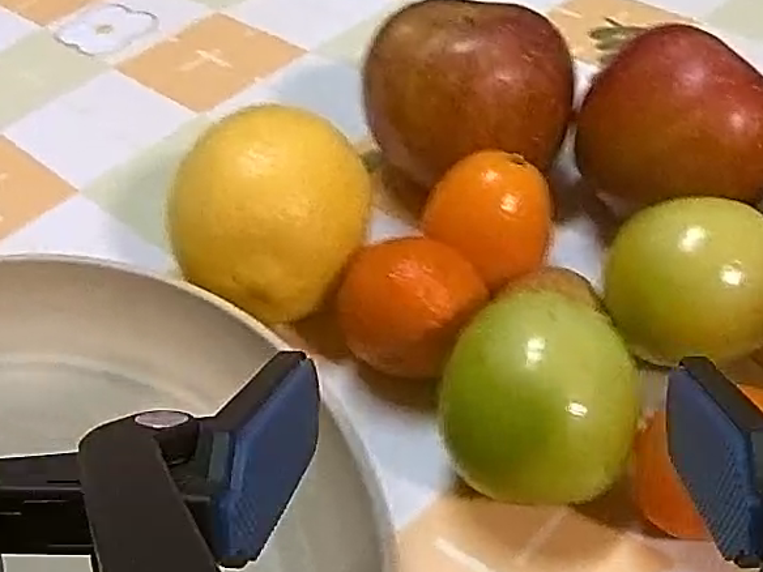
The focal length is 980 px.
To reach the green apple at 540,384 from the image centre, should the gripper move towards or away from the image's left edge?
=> Away from.
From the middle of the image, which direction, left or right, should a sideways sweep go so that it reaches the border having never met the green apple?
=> Left.
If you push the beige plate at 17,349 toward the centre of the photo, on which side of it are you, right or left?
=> Left.
